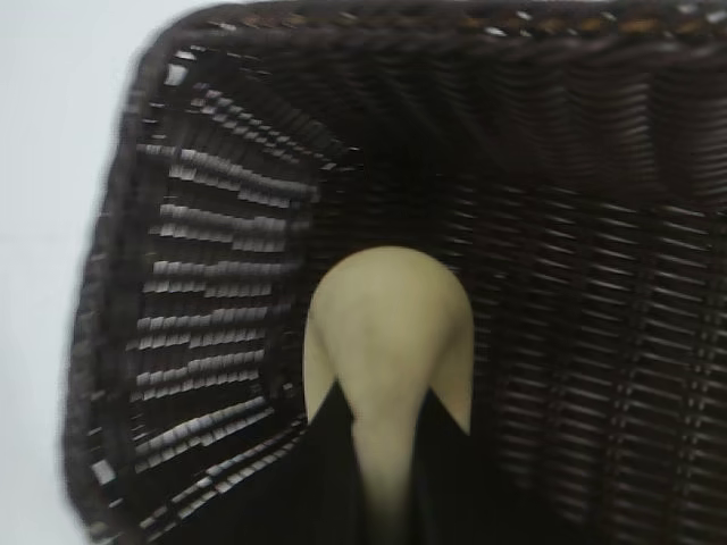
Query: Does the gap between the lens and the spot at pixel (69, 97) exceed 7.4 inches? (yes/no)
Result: Yes.
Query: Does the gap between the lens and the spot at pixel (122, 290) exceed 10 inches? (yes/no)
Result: No.
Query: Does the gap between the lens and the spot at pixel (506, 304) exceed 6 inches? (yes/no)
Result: Yes.
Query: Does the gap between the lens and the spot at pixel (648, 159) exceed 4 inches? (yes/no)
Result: Yes.
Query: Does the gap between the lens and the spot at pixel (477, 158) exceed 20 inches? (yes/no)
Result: No.
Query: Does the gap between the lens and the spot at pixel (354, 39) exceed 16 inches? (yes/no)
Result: No.
